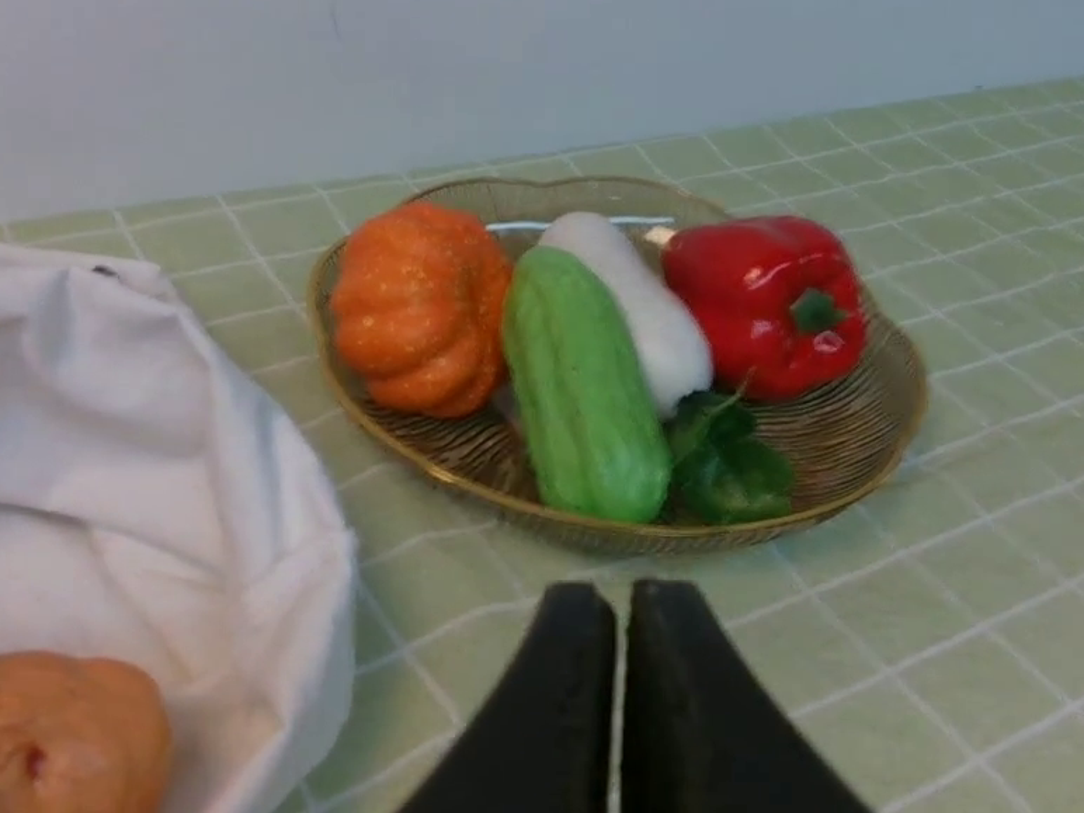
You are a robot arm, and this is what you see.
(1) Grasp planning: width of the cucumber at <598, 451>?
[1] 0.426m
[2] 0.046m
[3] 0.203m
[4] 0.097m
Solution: 2
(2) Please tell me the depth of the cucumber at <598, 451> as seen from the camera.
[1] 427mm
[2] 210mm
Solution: 1
